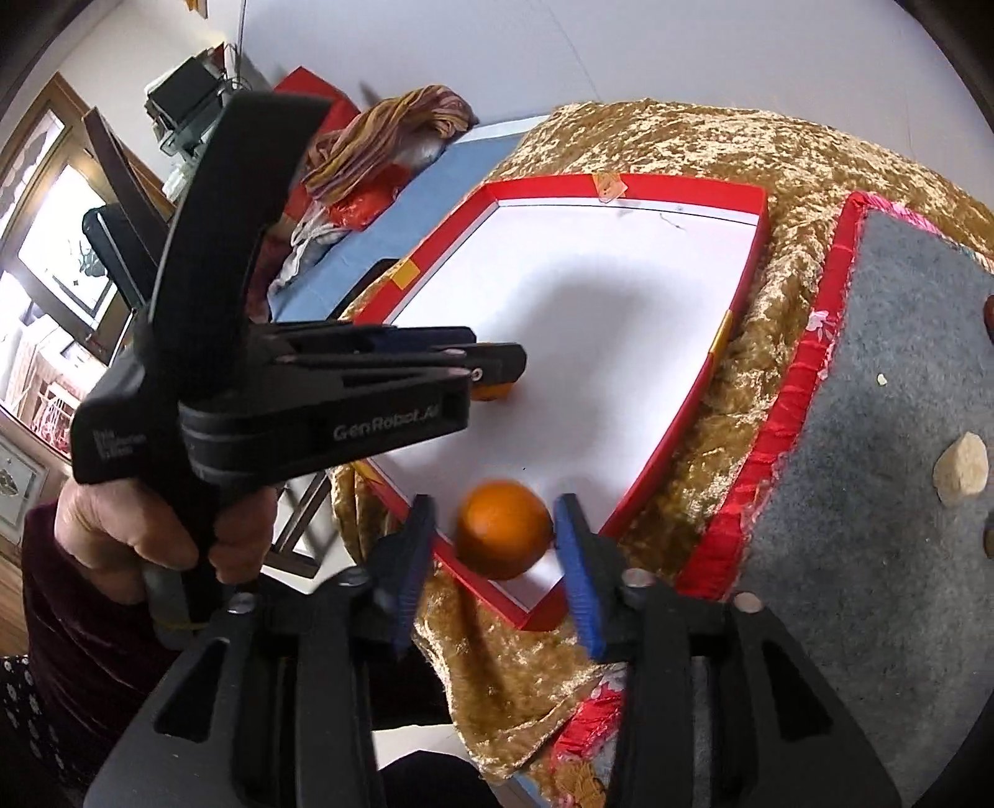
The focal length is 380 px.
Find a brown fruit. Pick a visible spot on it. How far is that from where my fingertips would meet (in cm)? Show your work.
Where the fingertips would meet: at (495, 516), depth ≈ 12.9 cm
Brown fruit: at (505, 526), depth ≈ 10.4 cm
Ahead = object depth - fingertip depth = 10.4 - 12.9 = -2.5 cm
Right of the fingertips ≈ 0.2 cm
Down from the fingertips ≈ -0.4 cm
Straight-line distance = sqrt(ahead^2 + right^2 + down^2) = sqrt((-2.5)^2 + 0.2^2 + (-0.4)^2) = 2.5 cm
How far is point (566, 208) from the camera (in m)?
0.28
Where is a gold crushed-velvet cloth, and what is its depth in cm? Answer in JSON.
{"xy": [512, 685], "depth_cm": 12.3}
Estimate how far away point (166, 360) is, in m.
0.07
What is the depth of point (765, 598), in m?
0.09
